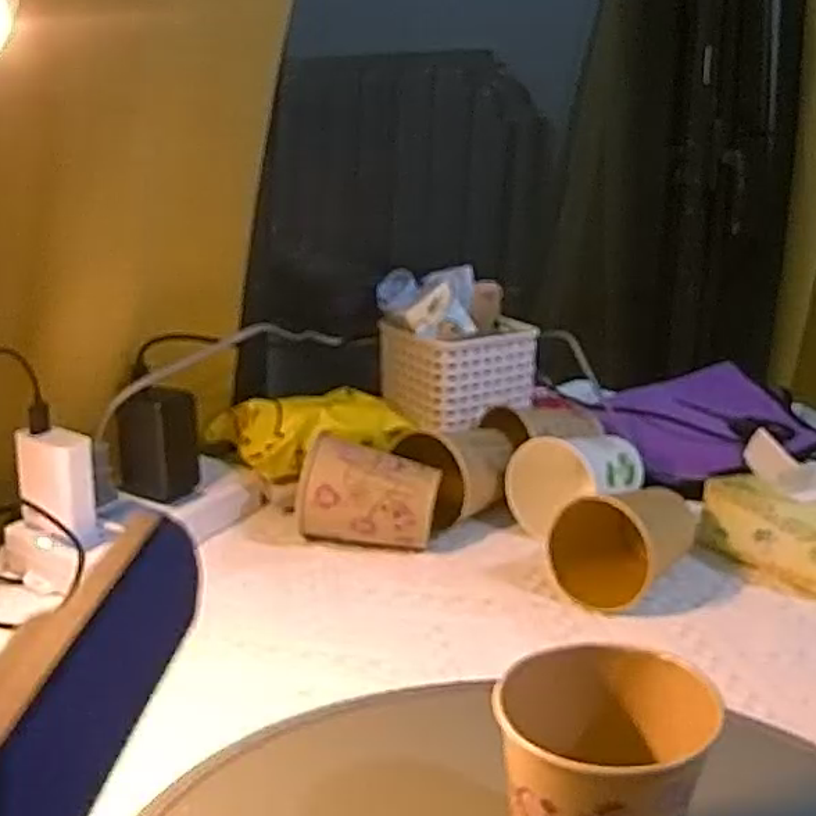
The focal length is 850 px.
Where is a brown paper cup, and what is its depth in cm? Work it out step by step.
Pixel: (357, 494)
Edges: (300, 483), (434, 507)
Apparent span = sqrt((434 - 300)**2 + (507 - 483)**2) = 136 px
Physical span ~ 8.5 cm
Distance = focal length * physical span / apparent span = 850 * 8.5 / 136 = 53.1 cm
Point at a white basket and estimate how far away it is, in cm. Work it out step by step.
Pixel: (442, 387)
Edges: (380, 377), (534, 373)
Apparent span = sqrt((534 - 380)**2 + (377 - 373)**2) = 154 px
Physical span ~ 12.1 cm
Distance = focal length * physical span / apparent span = 850 * 12.1 / 154 = 66.8 cm
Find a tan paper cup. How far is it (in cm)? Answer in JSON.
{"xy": [602, 732], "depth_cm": 27.3}
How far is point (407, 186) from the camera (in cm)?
79.5
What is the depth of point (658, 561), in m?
0.461
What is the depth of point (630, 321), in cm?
125.0
